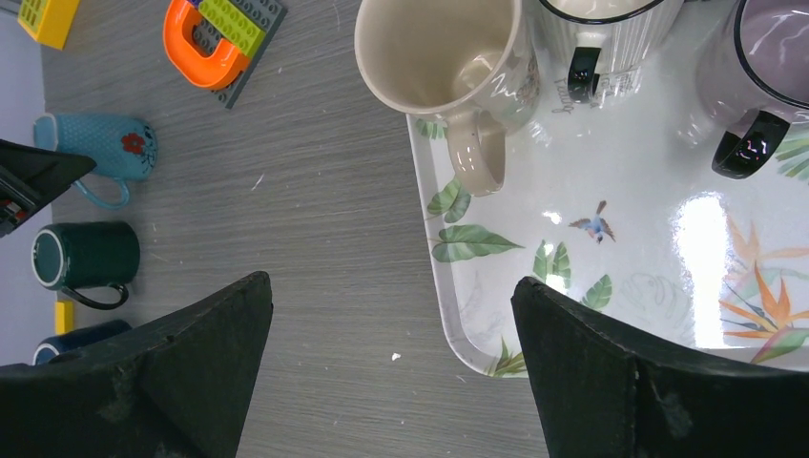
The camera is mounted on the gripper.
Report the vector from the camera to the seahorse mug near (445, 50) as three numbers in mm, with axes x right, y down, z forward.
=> (33, -135, 302)
